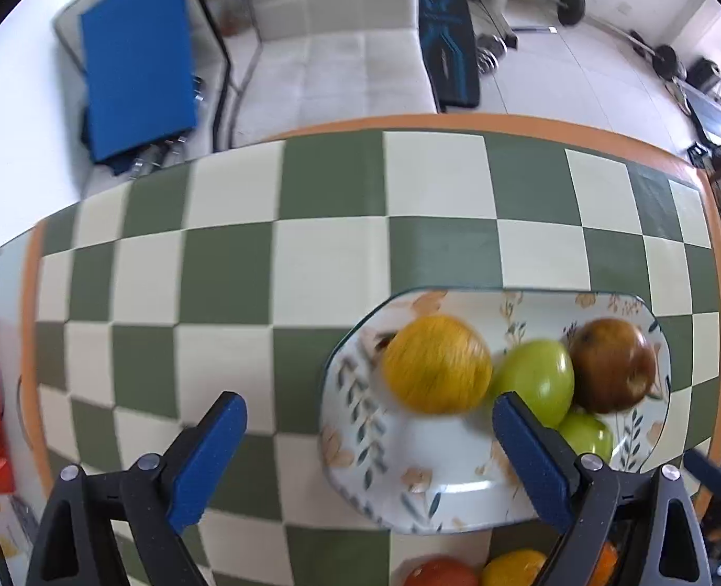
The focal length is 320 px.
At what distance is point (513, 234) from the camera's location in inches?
8.55

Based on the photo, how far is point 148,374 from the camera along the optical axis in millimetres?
216

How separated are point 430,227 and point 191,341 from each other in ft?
0.644

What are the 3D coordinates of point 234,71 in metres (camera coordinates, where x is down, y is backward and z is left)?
(-0.594, -0.661, 0.340)

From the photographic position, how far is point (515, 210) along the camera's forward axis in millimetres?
220

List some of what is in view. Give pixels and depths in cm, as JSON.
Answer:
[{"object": "plate", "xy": [470, 492], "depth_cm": 18.3}]

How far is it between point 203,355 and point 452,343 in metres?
0.177

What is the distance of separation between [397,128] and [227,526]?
0.353 m

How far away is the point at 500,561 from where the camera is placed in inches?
6.40

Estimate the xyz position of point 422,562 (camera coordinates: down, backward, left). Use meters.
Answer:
(0.213, -0.185, -0.048)

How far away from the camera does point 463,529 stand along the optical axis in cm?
16.2

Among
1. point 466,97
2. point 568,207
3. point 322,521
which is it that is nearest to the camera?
point 322,521

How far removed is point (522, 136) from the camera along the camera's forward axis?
228mm

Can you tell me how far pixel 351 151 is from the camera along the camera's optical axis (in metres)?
0.232

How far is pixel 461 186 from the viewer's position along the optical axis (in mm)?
224

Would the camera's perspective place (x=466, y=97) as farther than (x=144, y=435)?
Yes

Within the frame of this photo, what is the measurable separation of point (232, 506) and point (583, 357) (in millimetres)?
274

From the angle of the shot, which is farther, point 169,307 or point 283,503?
point 169,307
